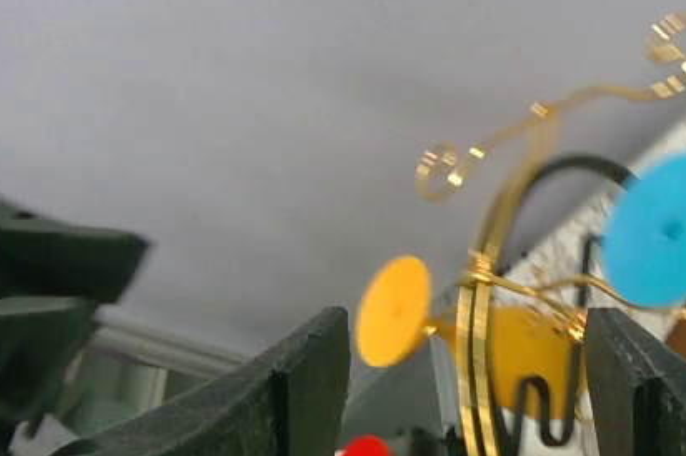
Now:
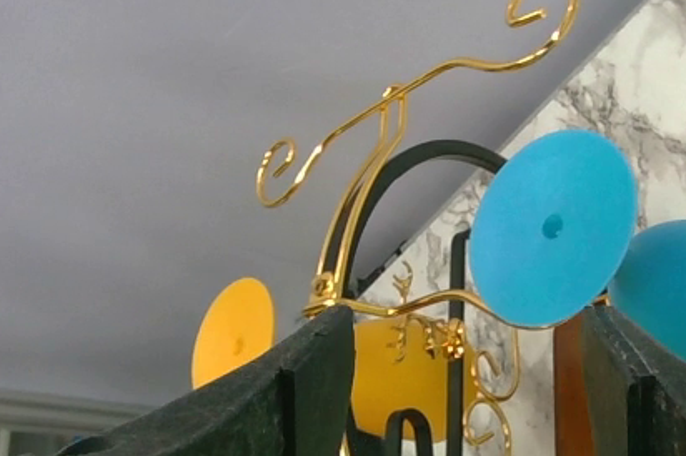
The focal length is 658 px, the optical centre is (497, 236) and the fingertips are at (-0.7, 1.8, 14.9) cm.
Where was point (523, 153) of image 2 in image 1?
[651, 169]
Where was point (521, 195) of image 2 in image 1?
[648, 202]
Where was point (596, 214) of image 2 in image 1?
out of view
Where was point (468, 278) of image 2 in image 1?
[593, 274]
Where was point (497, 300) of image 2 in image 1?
[624, 286]
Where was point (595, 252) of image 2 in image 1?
out of view
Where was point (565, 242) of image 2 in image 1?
[683, 245]
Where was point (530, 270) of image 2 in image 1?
[652, 266]
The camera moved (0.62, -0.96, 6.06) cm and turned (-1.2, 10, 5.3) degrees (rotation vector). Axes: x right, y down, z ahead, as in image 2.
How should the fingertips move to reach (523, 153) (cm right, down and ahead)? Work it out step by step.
Same point in image 1: (651, 169)
Lens distortion: small
With the camera's turn undone = (651, 169) rotated by (1.2, -10, -5.3) degrees = (527, 148)
Disparity in y = 148 - 153 = -5 px, too small to triangulate
Depth by eye ≈ 26.0 cm
Right of the camera = (x - centre x) · depth / focal length = (523 - 497) · 26.0 / 658 = 1.0 cm
Down from the camera = (y - centre y) · depth / focal length = (153 - 236) · 26.0 / 658 = -3.3 cm
Offset = (right, down, depth) - fingertips = (1.0, -3.3, 26.0) - (-0.7, 1.8, 14.9) = (1.7, -5.1, 11.1) cm
Between the fingers? no
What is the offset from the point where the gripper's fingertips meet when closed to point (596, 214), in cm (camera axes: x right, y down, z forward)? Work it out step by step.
Same point in image 1: out of view, so can't triangulate
Depth by eye ≈ 22.8 cm
Right of the camera = (x - centre x) · depth / focal length = (596 - 497) · 22.8 / 658 = 3.4 cm
Down from the camera = (y - centre y) · depth / focal length = (214 - 236) · 22.8 / 658 = -0.8 cm
Offset = (right, down, depth) - fingertips = (3.4, -0.8, 22.8) - (-0.7, 1.8, 14.9) = (4.1, -2.6, 7.9) cm
Between the fingers? no
